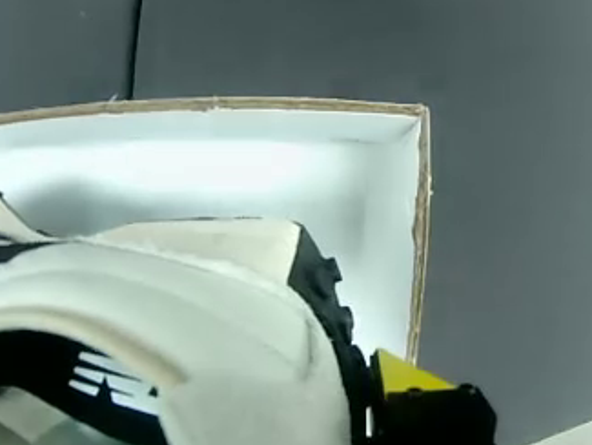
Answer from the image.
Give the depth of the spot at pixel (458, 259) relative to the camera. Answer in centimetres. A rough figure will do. ~27 cm
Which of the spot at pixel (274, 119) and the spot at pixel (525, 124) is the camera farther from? the spot at pixel (525, 124)
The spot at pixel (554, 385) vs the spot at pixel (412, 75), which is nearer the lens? the spot at pixel (412, 75)
